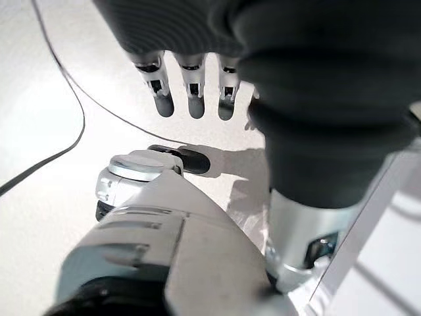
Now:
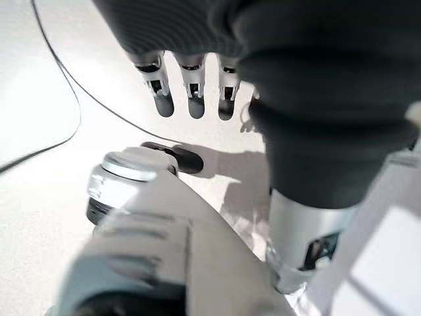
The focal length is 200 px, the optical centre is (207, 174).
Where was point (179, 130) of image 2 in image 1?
[184, 131]
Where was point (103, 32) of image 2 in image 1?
[107, 41]
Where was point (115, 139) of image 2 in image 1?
[123, 143]
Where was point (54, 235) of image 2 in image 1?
[68, 239]
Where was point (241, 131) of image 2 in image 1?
[246, 130]
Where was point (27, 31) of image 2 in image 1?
[35, 44]
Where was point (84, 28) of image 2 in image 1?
[89, 38]
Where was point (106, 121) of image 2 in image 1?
[113, 127]
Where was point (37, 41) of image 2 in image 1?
[44, 54]
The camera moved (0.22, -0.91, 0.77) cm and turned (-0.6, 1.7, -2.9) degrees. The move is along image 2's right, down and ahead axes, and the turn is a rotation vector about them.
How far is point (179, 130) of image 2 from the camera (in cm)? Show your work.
In image 1: (184, 131)
Lens distortion: small
With the camera's turn undone = (184, 131) rotated by (0.6, -1.7, 2.9) degrees = (180, 127)
Disparity in y = 127 - 130 = -3 px, too small to triangulate
Depth ≈ 65.6 cm
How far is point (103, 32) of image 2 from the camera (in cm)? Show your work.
In image 1: (107, 41)
Lens distortion: small
With the camera's turn undone = (107, 41) rotated by (0.6, -1.7, 2.9) degrees = (106, 31)
Disparity in x = 106 - 103 = 3 px, too small to triangulate
Depth ≈ 56.0 cm
